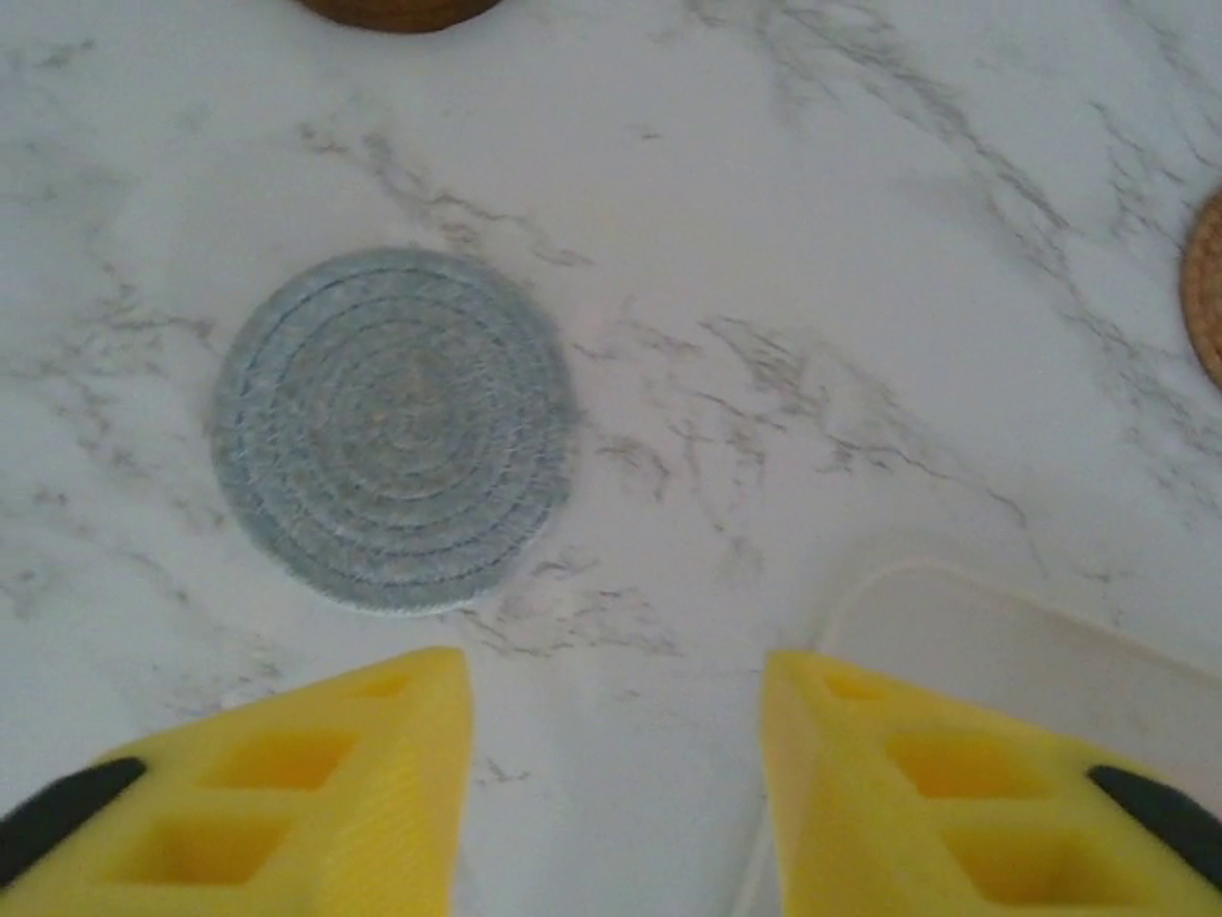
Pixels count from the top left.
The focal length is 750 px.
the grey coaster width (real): 10.6 cm.
